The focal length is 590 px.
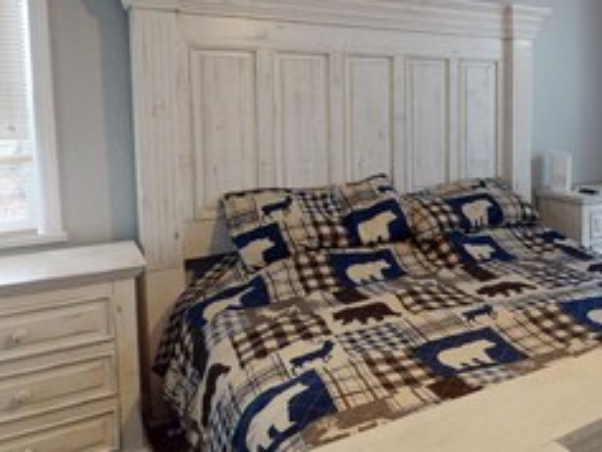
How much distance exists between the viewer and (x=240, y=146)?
280cm

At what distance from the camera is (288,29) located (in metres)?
2.76

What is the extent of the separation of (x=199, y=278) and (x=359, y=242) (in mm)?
699

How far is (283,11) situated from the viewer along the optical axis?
108 inches

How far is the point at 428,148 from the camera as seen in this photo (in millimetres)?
3066

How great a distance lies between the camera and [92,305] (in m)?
2.41

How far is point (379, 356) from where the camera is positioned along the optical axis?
172 cm

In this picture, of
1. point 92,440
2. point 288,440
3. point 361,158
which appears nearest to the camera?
point 288,440

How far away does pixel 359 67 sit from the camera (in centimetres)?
289

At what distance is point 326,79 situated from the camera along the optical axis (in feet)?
9.38

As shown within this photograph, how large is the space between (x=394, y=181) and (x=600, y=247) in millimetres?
1327

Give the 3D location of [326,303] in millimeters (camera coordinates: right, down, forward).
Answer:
(115, 255, 2142)

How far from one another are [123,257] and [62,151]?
527mm

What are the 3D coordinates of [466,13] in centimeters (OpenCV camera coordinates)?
(87, -113, 297)

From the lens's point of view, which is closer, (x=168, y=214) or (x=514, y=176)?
(x=168, y=214)

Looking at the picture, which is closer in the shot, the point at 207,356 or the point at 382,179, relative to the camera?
the point at 207,356

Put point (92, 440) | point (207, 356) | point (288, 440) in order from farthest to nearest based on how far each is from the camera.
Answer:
point (92, 440), point (207, 356), point (288, 440)

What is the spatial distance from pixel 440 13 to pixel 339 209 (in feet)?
3.89

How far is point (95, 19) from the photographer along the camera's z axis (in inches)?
104

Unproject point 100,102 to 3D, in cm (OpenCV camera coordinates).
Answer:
(-75, -52, 270)

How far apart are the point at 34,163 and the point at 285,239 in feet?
3.31

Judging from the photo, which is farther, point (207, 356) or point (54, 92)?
point (54, 92)

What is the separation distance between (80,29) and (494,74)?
1.95 m
